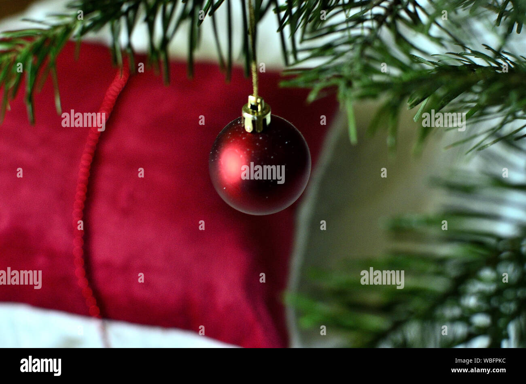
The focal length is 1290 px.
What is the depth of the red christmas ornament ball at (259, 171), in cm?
47.4
